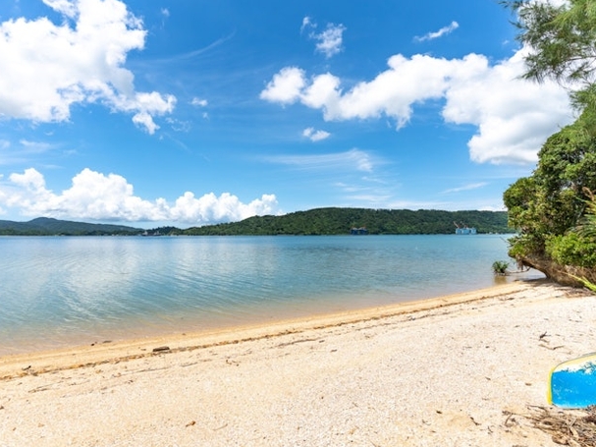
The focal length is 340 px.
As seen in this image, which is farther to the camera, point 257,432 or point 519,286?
point 519,286

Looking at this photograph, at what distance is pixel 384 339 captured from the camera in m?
9.63

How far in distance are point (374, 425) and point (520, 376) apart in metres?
3.22

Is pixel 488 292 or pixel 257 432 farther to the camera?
pixel 488 292

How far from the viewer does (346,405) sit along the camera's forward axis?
17.5 ft

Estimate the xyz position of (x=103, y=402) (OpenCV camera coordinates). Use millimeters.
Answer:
(-3489, 3194, 5982)

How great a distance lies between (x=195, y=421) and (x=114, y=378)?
3.76 meters

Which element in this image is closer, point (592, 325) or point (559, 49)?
point (559, 49)

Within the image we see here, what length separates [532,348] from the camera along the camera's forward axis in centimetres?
773

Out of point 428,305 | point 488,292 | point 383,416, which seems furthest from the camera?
point 488,292

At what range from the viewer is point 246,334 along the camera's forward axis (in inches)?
492

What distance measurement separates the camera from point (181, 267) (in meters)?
35.4

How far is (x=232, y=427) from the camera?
484 centimetres

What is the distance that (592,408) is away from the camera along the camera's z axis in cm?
460

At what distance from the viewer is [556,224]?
1836 centimetres

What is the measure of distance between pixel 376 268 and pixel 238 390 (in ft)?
96.7

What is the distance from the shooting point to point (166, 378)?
729 centimetres

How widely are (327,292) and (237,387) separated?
15.8 metres

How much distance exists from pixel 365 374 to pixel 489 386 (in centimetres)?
203

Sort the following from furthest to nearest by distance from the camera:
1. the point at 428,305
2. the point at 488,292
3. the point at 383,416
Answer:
the point at 488,292 > the point at 428,305 > the point at 383,416

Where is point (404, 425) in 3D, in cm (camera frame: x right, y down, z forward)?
(141, 271, 469)

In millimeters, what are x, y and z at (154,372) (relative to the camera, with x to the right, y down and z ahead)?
(-3390, 3508, 7926)

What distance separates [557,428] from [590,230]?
2.65m
